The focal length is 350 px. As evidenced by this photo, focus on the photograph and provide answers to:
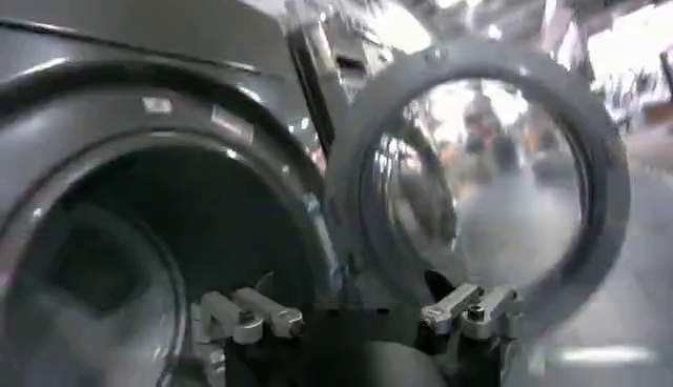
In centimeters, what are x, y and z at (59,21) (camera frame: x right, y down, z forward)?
(-27.1, -17.2, 33.6)

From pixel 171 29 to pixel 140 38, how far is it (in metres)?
0.05

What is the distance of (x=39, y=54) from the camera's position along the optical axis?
1.059ft

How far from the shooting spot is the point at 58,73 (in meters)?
0.33

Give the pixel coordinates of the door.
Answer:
(605, 188)

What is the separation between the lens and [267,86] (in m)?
0.59

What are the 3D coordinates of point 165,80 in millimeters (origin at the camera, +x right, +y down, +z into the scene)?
(-217, -149, 437)

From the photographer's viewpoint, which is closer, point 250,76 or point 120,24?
point 120,24

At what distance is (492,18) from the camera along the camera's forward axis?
711.3 cm

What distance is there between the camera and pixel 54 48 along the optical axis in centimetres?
33.4

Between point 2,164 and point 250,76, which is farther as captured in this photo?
point 250,76

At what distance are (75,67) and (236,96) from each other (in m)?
0.21

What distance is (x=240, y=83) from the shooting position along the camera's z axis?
0.53 meters

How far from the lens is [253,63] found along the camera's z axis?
0.57m

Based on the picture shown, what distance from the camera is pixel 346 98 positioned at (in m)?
0.82

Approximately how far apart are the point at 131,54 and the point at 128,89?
0.04m

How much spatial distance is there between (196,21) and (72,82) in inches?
7.99
